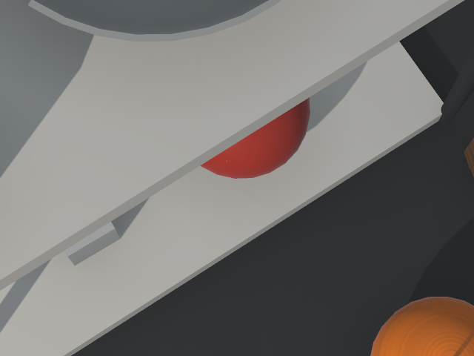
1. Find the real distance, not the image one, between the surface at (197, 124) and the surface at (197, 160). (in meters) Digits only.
0.015
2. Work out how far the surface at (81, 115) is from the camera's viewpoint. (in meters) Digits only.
0.502
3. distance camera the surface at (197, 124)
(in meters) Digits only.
0.501
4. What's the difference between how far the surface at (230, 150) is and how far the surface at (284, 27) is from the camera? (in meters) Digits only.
0.182
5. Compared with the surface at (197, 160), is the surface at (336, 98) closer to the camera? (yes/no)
no
